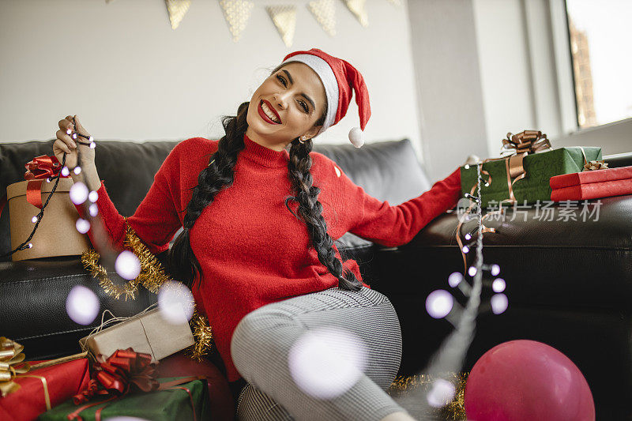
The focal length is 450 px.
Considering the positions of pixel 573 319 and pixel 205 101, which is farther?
pixel 205 101

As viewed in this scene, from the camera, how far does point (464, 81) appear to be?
8.04 feet

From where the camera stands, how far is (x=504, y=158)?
1306 mm

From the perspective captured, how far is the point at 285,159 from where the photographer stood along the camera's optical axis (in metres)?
1.23

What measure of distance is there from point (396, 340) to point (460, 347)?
1.11 ft

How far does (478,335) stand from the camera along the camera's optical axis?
47.3 inches

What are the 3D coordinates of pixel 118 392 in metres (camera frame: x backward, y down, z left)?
(-0.78, 0.32, 0.34)

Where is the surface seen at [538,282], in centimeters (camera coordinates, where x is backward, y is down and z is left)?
(-107, 17, -53)

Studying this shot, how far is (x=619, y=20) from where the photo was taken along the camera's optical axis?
2100 millimetres

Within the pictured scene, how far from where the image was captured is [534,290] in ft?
3.54

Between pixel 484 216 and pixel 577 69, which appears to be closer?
pixel 484 216

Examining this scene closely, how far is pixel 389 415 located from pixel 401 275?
71cm

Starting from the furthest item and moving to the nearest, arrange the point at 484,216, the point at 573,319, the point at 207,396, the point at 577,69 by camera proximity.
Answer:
the point at 577,69 > the point at 484,216 > the point at 573,319 > the point at 207,396

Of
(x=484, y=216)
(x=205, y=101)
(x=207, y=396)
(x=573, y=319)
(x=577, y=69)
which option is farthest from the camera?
(x=577, y=69)

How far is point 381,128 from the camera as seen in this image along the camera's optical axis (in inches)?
93.5

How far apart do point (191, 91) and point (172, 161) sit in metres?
0.85

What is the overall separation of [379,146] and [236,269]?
3.62 feet

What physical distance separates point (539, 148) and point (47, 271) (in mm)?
1333

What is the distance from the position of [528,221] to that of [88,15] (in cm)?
176

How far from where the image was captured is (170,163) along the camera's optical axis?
46.9 inches

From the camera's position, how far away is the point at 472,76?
2445 mm

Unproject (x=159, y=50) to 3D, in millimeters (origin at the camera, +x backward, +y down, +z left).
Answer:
(-1878, -670, 656)

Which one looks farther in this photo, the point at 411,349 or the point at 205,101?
the point at 205,101
